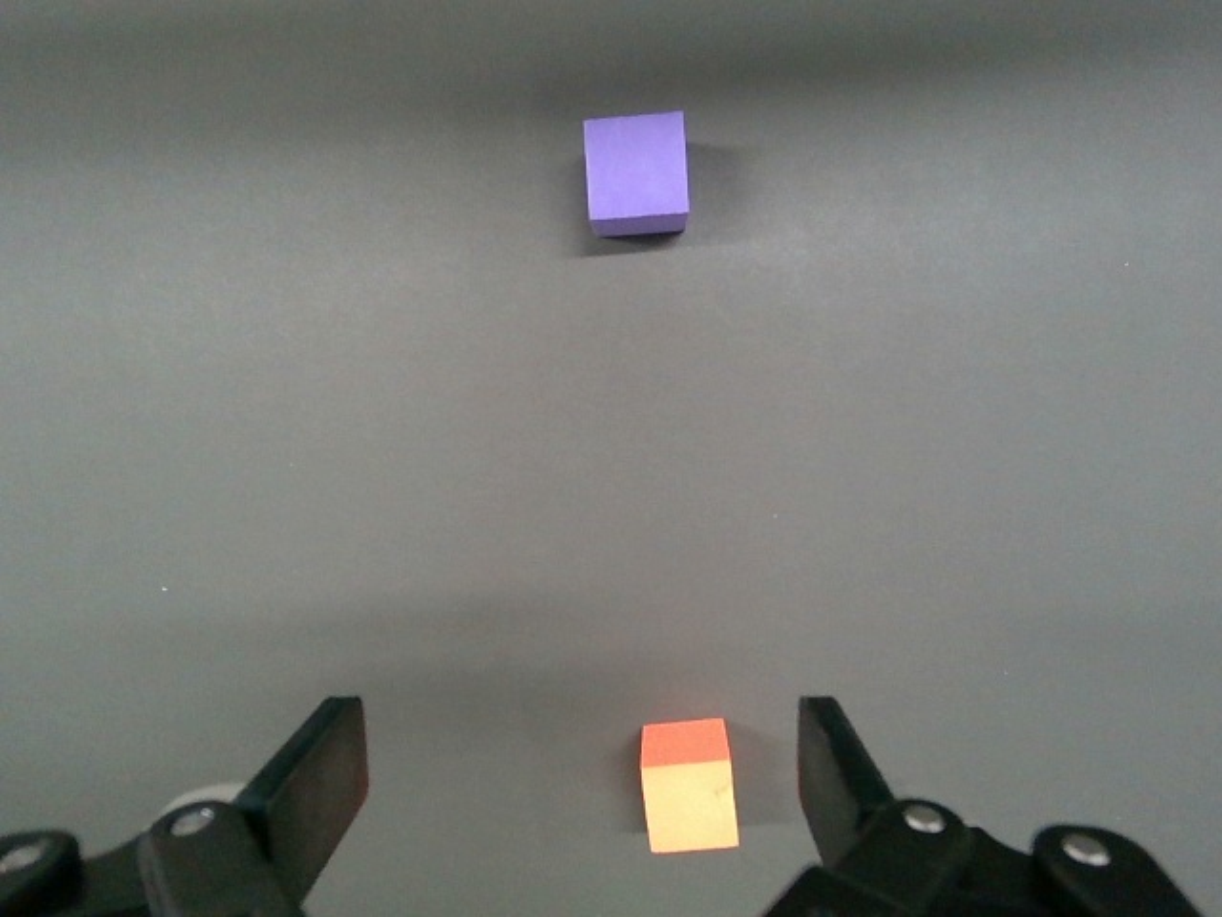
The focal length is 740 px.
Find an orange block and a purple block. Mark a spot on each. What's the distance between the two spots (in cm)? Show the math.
Orange block: pixel (684, 755), depth ≈ 50.8 cm
Purple block: pixel (634, 153), depth ≈ 44.5 cm
Offset in the image plane ≈ 39.0 cm
Depth offset = 50.8 − 44.5 = 6.3 cm
Total distance = √(offset in the image plane² + depth offset²) = √(39.0² + 6.3²) = 39.5 cm
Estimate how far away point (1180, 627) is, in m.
0.519
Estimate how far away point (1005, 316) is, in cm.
50.1
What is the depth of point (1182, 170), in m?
0.483
